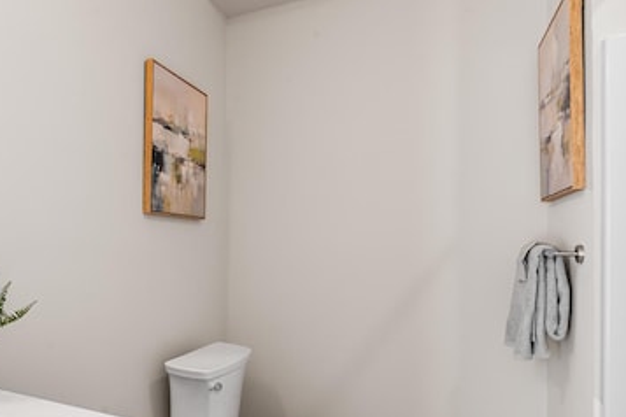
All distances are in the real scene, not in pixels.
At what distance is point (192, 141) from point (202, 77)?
0.37 m

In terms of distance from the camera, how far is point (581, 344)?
1497mm

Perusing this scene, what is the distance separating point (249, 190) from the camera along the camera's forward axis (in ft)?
7.81

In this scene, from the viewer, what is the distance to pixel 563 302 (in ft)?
5.28

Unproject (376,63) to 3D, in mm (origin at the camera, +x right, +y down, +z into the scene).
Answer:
(254, -640, 2254)

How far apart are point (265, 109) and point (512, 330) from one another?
1.46 metres

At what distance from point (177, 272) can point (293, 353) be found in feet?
2.38

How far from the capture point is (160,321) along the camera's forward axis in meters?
1.76

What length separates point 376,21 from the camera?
2.27 meters

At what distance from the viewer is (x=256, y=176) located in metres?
2.38

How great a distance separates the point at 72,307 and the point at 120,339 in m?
0.26

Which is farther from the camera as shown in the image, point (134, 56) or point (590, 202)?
point (134, 56)

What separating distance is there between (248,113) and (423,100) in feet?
2.73

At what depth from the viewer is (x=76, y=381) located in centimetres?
131

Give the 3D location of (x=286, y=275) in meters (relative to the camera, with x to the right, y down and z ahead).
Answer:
(-0.15, 0.34, 2.29)

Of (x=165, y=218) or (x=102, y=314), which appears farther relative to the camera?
(x=165, y=218)

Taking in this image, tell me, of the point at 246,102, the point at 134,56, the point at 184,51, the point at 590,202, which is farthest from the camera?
the point at 246,102

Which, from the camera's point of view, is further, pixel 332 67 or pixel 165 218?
pixel 332 67

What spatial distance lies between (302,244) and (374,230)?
34 cm

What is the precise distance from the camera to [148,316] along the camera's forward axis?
168cm

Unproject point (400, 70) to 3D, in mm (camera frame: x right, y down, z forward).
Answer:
(354, -593, 2220)

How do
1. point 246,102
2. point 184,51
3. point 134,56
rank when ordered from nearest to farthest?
1. point 134,56
2. point 184,51
3. point 246,102

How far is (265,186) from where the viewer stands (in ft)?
7.75
